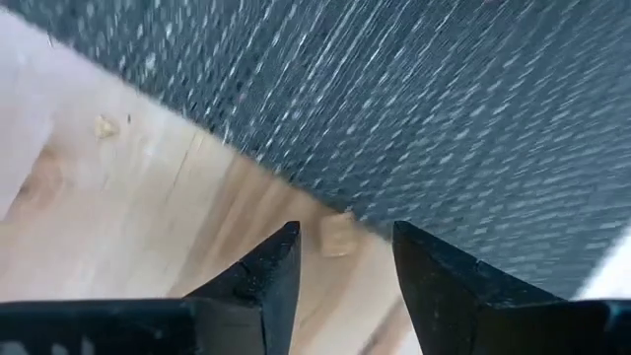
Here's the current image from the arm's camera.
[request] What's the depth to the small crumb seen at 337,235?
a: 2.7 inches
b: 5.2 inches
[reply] b
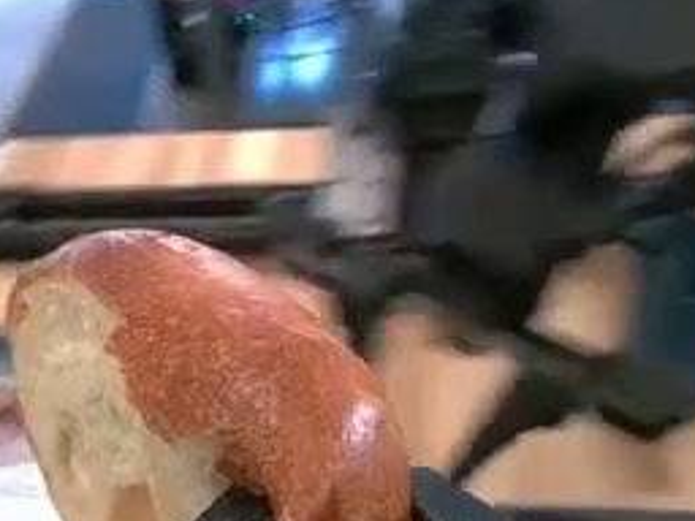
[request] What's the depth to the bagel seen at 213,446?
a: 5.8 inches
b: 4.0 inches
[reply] b
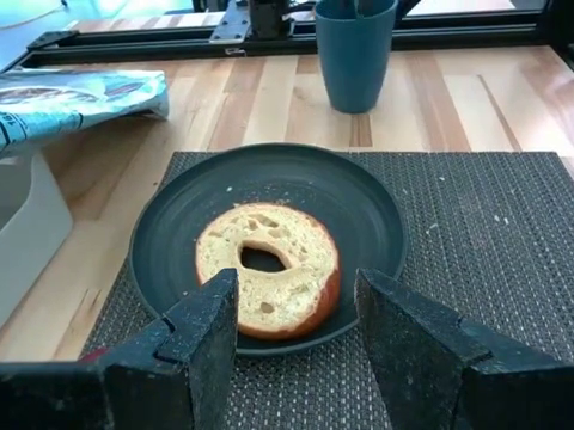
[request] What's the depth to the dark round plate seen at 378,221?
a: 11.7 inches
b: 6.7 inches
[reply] a
